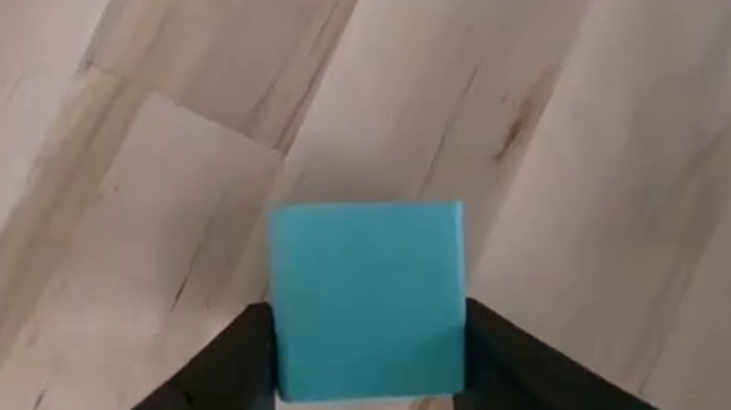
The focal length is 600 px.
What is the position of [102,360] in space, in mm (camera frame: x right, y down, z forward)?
(-51, 30, 111)

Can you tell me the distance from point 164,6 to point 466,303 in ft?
0.26

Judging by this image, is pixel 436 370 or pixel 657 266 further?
pixel 657 266

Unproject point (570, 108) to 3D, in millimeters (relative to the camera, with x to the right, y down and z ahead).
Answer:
(42, -20, 129)

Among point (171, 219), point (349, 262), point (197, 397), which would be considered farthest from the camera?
point (171, 219)

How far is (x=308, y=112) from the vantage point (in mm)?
119

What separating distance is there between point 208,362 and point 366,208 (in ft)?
0.11

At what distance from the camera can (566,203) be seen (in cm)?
12.9

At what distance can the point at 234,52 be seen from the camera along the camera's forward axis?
0.384ft

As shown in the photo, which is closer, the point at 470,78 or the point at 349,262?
the point at 349,262

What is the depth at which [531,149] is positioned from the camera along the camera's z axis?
0.13 metres

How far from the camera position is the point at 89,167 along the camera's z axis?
0.366 ft

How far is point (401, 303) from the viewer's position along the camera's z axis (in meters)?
0.09

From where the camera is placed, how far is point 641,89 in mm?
132

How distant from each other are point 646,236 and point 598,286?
1.5cm

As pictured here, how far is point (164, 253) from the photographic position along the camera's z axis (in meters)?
0.11

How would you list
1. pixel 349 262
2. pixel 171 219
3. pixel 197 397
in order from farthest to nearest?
pixel 171 219 > pixel 349 262 > pixel 197 397

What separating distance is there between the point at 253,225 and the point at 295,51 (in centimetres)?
3.5

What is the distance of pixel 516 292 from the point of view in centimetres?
12.7

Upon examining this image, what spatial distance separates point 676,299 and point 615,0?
0.06 metres

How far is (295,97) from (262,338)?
0.168 ft

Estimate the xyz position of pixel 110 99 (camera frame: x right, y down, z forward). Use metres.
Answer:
(-0.049, -0.020, 0.112)
